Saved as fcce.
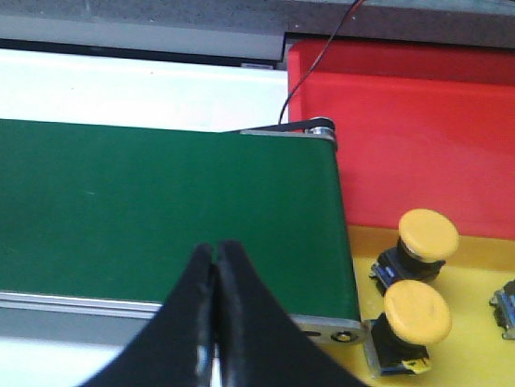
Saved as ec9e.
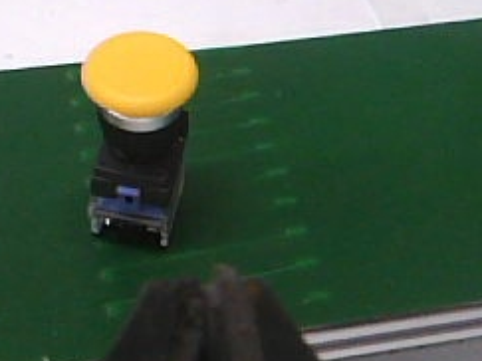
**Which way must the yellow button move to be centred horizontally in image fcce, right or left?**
Left.

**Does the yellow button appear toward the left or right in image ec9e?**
Left.

